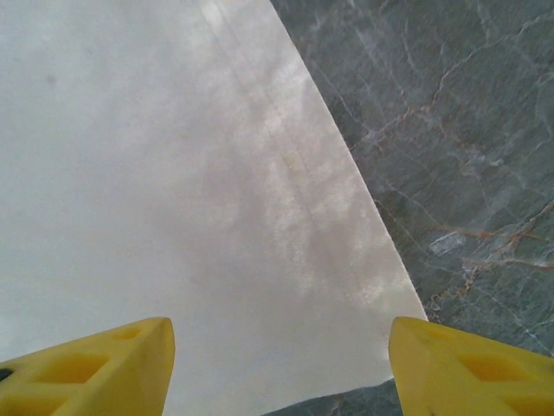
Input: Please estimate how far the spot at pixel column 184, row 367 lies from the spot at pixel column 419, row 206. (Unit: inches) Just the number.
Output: 4.6
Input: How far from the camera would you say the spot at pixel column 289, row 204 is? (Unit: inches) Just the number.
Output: 4.9
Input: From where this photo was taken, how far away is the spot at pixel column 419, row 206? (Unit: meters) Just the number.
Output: 0.120
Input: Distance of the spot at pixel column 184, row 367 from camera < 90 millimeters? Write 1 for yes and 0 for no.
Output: 0
